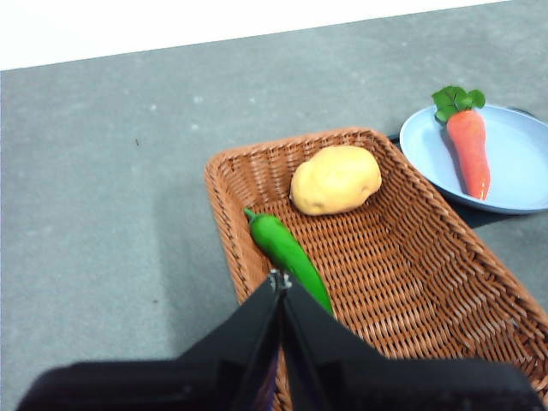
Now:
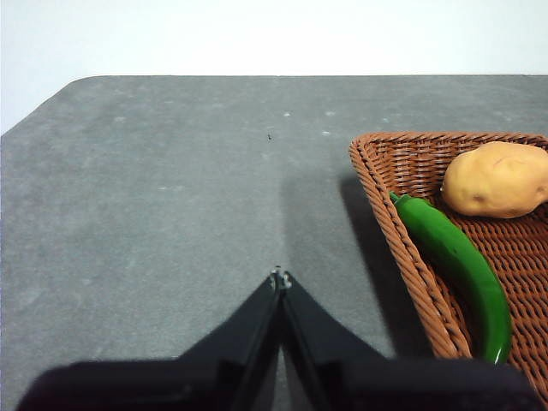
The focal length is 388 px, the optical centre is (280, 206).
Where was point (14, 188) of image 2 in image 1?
out of view
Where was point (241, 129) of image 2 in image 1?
[106, 137]
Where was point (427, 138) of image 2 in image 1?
[275, 148]
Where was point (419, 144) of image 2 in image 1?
[269, 154]
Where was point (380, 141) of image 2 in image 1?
[234, 158]
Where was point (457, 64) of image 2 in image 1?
[319, 16]
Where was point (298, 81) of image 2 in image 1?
[162, 57]
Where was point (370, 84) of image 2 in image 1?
[237, 51]
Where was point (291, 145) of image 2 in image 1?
[160, 150]
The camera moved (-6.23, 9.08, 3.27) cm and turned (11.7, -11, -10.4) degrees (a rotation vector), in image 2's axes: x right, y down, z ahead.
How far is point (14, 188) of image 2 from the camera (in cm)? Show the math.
Match in image 1: out of view, so can't triangulate
Depth by eye ≈ 38.7 cm
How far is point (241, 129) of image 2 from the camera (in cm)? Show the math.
Match in image 1: (106, 137)
Lens distortion: small
Corrected for the turn = (106, 137) rotated by (-11.7, 11, 10.4) degrees = (199, 197)
Disparity in y = 197 - 129 = 68 px
Pixels from centre = 197 - 206 = -9 px
Depth = (focal length · move down - pixels from centre · move ahead) / disparity = (388 · 9.08 - (-9) · 3.27) / 68 = (3523.04 - (-29.43)) / 68 = 3552.47 / 68 = 52.2 cm
